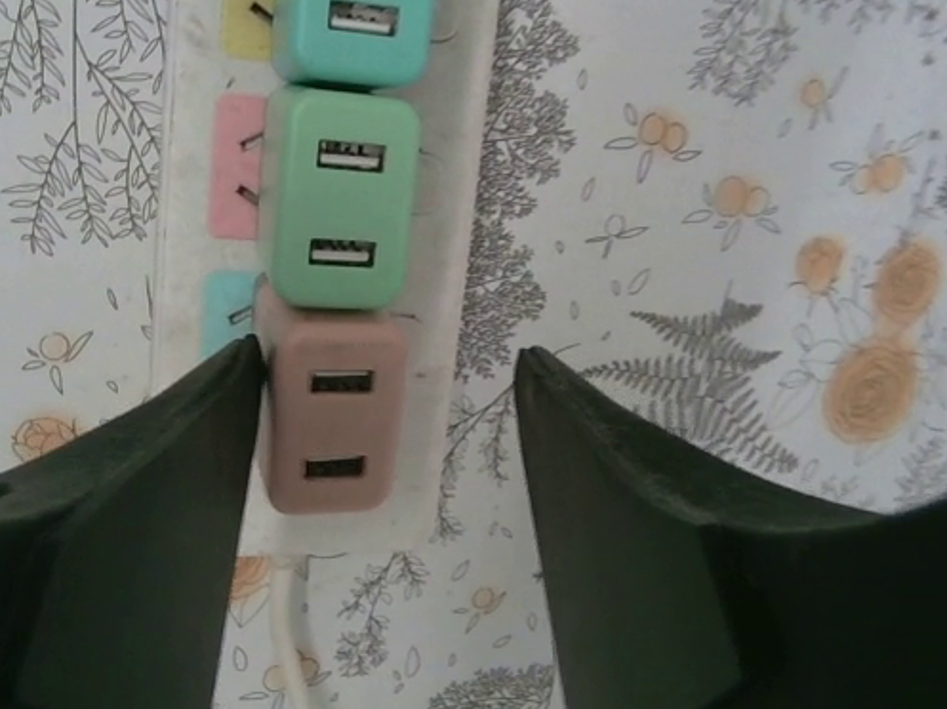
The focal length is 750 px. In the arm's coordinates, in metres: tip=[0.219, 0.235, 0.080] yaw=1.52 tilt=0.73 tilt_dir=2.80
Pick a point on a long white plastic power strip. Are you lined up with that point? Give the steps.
Long white plastic power strip: at (477, 94)
Spot straight below the gripper: (385, 360)
Error right in the image: about 0.032 m
Error up in the image: about 0.054 m
Image right, in the arm's axes = (cos(yaw), sin(yaw)) = (cos(1.52), sin(1.52)) = (0.051, 0.999)
Image up, in the arm's axes = (-sin(yaw), cos(yaw)) = (-0.999, 0.051)
Move = error right * image right + error up * image up = 0.032 * (0.051, 0.999) + 0.054 * (-0.999, 0.051) = (-0.052, 0.035) m
Goal = tip + move = (0.219, 0.235) + (-0.052, 0.035) = (0.167, 0.270) m
Length of the move = sqrt((-0.052)^2 + 0.035^2) = 0.063 m
Lined up (within 0.02 m)? 0.063 >= 0.02, so no
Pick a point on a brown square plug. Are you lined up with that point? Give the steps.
Brown square plug: at (336, 420)
Spot straight below the gripper: (385, 360)
Error right in the image: about -0.011 m
Error up in the image: about -0.010 m
Image right, in the arm's axes = (cos(yaw), sin(yaw)) = (cos(1.52), sin(1.52)) = (0.051, 0.999)
Image up, in the arm's axes = (-sin(yaw), cos(yaw)) = (-0.999, 0.051)
Move = error right * image right + error up * image up = -0.011 * (0.051, 0.999) + (-0.010) * (-0.999, 0.051) = (0.009, -0.011) m
Goal = tip + move = (0.219, 0.235) + (0.009, -0.011) = (0.228, 0.224) m
Length of the move = sqrt(0.009^2 + (-0.011)^2) = 0.014 m
Lined up (within 0.02 m)? 0.014 < 0.02, so yes
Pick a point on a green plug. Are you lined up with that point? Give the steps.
Green plug: at (338, 197)
Spot straight below the gripper: (385, 360)
Error right in the image: about -0.010 m
Error up in the image: about 0.033 m
Image right, in the arm's axes = (cos(yaw), sin(yaw)) = (cos(1.52), sin(1.52)) = (0.051, 0.999)
Image up, in the arm's axes = (-sin(yaw), cos(yaw)) = (-0.999, 0.051)
Move = error right * image right + error up * image up = -0.010 * (0.051, 0.999) + 0.033 * (-0.999, 0.051) = (-0.033, -0.008) m
Goal = tip + move = (0.219, 0.235) + (-0.033, -0.008) = (0.186, 0.227) m
Length of the move = sqrt((-0.033)^2 + (-0.008)^2) = 0.034 m
Lined up (within 0.02 m)? 0.034 >= 0.02, so no
